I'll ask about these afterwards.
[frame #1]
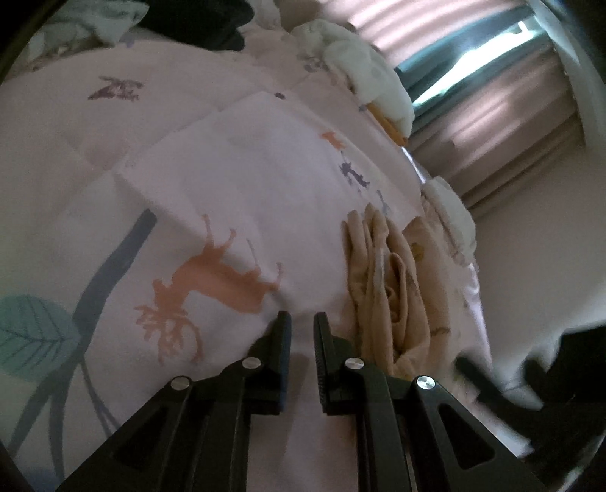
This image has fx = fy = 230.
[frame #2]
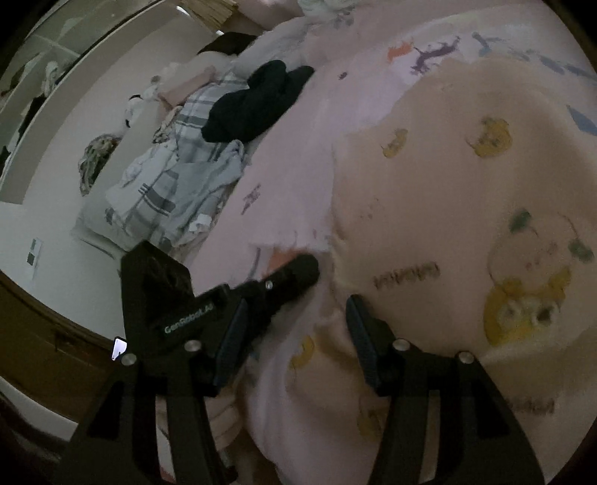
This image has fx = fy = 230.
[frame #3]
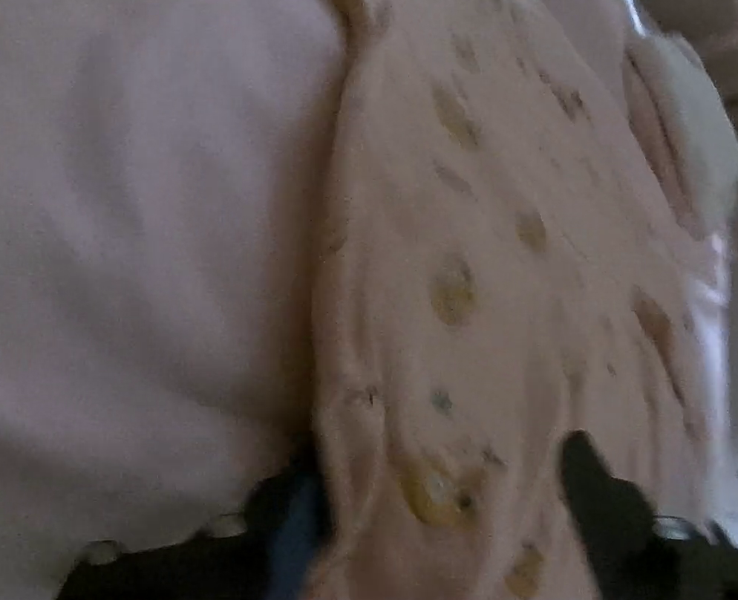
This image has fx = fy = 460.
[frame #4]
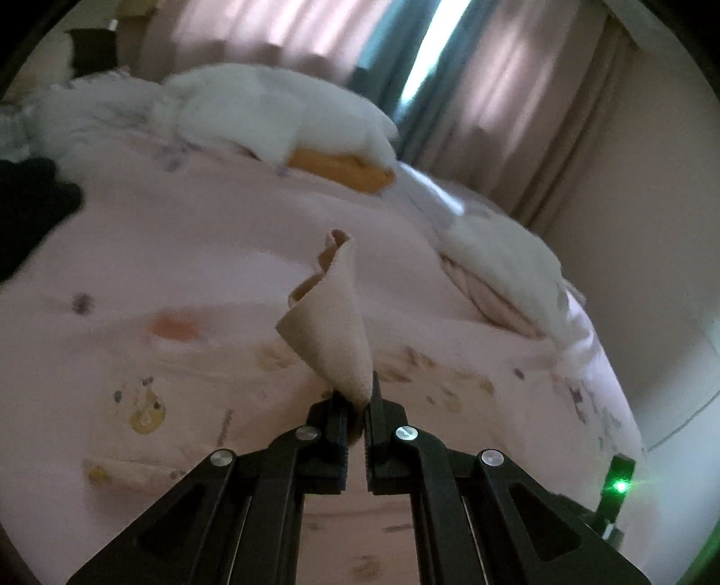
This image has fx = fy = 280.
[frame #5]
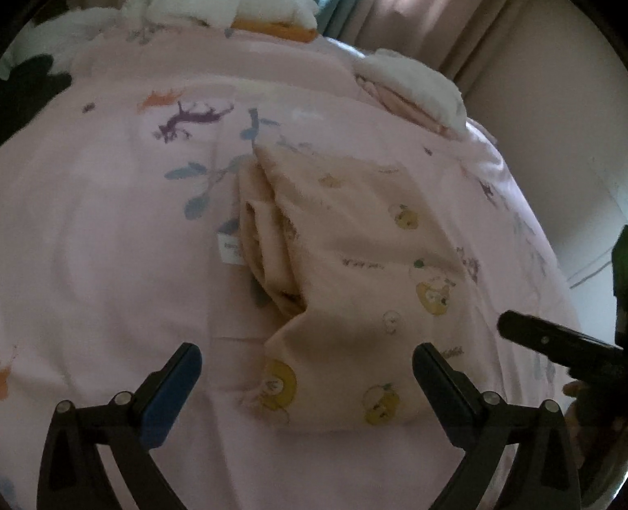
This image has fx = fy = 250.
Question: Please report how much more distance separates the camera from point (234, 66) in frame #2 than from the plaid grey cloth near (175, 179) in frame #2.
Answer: 5.1in

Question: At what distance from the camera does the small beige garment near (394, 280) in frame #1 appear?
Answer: 6.6in

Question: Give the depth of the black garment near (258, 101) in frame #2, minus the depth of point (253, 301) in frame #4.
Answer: 7.6in

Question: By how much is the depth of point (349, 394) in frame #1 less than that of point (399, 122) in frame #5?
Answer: 14.4in

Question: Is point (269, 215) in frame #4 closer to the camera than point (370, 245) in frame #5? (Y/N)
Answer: N

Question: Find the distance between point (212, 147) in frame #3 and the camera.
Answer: 5.5in

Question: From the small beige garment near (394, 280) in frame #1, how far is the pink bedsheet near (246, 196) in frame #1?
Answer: 4.9in

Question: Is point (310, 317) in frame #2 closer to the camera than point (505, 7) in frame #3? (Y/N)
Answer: Y

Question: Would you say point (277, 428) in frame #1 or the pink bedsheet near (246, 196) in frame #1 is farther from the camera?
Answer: The pink bedsheet near (246, 196) in frame #1

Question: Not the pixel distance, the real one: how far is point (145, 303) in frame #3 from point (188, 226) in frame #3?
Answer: 1.1in

